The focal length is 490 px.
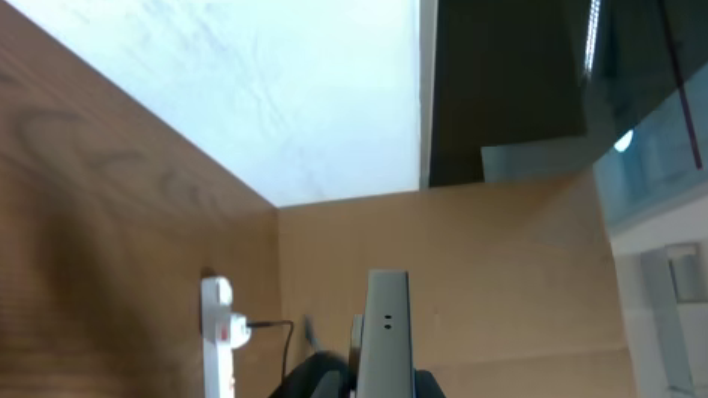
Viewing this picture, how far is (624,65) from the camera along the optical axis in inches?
28.18

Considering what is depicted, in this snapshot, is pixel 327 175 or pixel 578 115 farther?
pixel 327 175

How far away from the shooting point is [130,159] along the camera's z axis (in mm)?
604

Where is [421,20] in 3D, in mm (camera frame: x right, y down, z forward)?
(72, -189, 521)

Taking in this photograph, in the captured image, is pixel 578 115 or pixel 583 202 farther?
pixel 583 202

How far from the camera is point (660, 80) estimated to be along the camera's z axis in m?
0.769

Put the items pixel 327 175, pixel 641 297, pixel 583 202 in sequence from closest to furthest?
pixel 327 175 → pixel 583 202 → pixel 641 297

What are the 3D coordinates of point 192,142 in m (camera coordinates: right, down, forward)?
(-0.252, -0.087, 0.784)

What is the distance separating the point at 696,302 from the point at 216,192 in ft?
9.942

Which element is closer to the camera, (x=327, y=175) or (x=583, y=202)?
(x=327, y=175)

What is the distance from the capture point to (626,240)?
277.4 cm

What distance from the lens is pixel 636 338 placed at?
9.960 ft

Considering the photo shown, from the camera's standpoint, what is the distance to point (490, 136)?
0.979 metres

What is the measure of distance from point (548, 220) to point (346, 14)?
776 millimetres

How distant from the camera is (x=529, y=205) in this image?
1.099 meters

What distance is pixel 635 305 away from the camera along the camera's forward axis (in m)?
3.084

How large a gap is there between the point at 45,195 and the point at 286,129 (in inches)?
14.69

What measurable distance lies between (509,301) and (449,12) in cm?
70.6

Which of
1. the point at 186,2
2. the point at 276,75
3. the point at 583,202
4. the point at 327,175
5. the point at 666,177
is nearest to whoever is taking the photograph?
the point at 186,2

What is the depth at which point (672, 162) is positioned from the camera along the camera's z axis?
2800 millimetres

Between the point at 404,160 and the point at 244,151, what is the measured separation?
30.8cm

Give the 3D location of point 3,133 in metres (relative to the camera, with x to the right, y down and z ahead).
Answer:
(-0.288, -0.053, 0.417)

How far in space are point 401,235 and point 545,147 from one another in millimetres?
394
